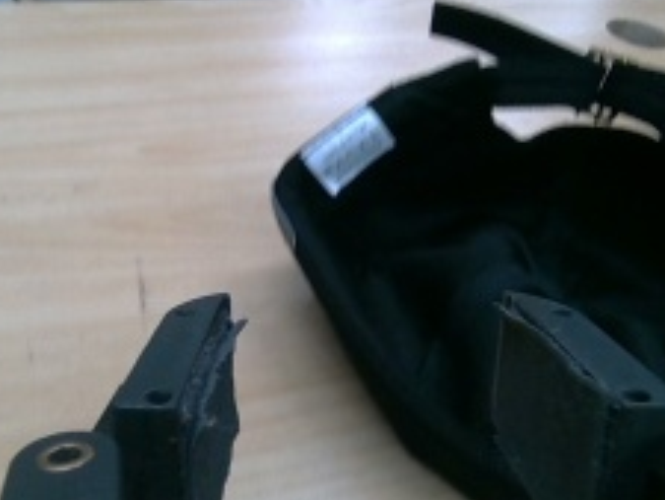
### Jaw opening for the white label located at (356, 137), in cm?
1.9 centimeters

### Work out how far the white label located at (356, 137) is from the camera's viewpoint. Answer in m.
0.233 meters

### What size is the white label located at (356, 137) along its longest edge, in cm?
3.2 centimeters

